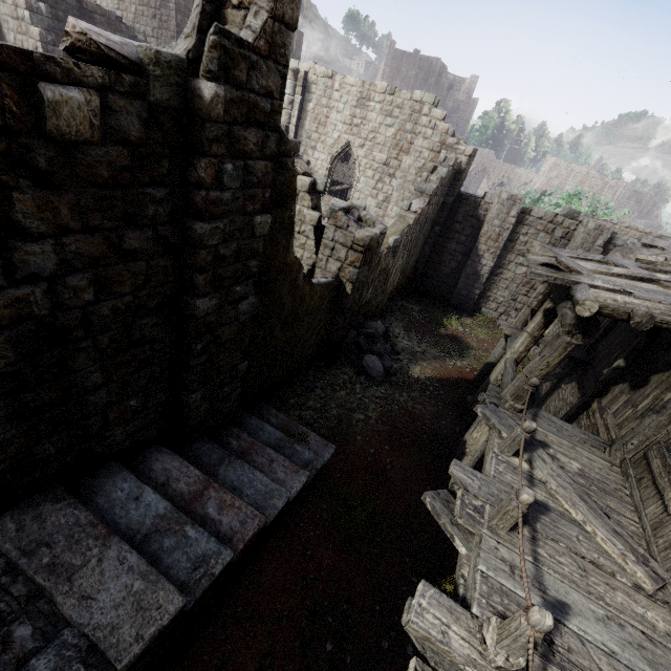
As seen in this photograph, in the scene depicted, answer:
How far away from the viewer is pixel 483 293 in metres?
19.2

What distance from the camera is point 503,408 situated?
7016 millimetres

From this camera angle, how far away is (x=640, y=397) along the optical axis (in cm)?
693

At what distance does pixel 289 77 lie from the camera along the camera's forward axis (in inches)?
695

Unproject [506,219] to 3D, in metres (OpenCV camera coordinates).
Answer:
(8.60, -5.81, 16.83)

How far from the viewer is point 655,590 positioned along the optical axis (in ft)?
14.0

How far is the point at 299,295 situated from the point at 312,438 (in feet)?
11.4

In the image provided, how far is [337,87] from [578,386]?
17.6 meters

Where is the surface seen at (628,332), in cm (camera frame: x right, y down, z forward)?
(759, -7, 869)

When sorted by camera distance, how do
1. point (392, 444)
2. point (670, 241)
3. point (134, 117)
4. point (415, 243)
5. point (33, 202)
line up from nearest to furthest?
1. point (33, 202)
2. point (134, 117)
3. point (392, 444)
4. point (670, 241)
5. point (415, 243)

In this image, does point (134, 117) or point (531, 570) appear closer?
point (134, 117)

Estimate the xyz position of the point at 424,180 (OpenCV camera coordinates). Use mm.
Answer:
(3800, -6633, 14391)

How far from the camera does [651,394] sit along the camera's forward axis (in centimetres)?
666

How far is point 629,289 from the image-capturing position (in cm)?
617

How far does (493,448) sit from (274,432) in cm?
451

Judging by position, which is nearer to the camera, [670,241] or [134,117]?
[134,117]

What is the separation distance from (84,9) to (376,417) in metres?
24.6

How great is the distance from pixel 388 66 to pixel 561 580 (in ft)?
270

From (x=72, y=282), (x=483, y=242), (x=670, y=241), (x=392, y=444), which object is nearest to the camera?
(x=72, y=282)

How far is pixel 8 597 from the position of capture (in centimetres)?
349

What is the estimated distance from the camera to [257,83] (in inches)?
155

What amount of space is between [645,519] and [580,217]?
15.7 meters

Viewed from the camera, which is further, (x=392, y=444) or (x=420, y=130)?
(x=420, y=130)
